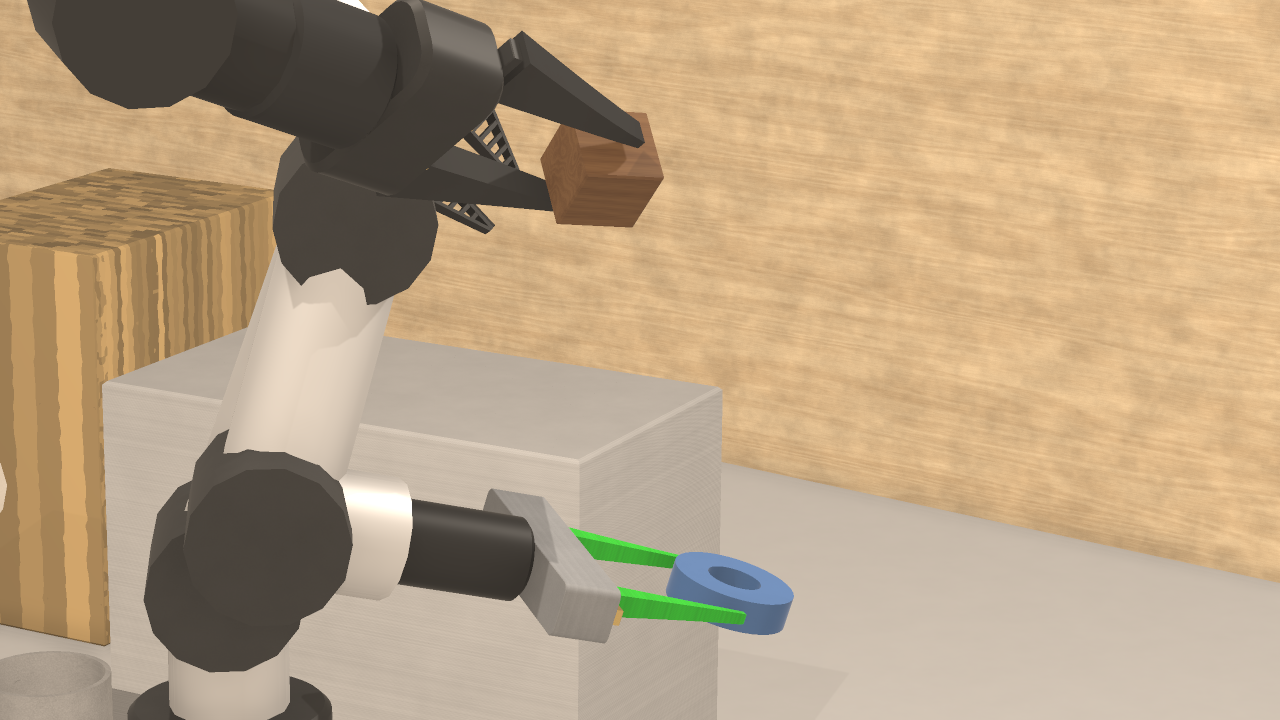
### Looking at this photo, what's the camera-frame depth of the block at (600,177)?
about 1.65 metres

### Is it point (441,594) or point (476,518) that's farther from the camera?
point (441,594)

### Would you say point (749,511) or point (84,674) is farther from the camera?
point (749,511)

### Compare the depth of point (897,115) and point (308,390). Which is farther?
point (897,115)

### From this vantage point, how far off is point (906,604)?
about 4.63 metres

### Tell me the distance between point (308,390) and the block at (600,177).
about 0.23 metres

